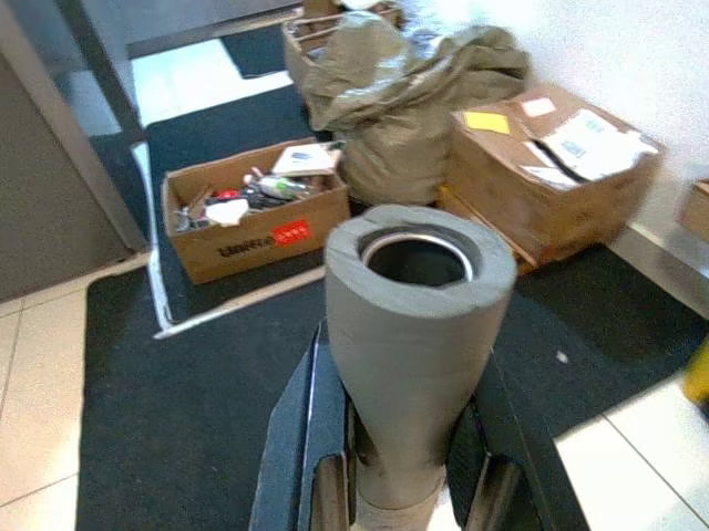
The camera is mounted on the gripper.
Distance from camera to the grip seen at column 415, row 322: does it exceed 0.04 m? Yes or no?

yes

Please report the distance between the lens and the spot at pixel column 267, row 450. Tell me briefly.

About 0.070 m from the camera.

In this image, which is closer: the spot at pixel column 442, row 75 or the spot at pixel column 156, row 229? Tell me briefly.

The spot at pixel column 442, row 75.

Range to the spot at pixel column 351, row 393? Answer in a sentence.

The camera is 0.072 m from the spot at pixel column 351, row 393.

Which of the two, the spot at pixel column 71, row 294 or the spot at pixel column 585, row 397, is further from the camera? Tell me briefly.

Probably the spot at pixel column 71, row 294.

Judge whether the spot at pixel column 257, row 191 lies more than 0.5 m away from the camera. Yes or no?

yes

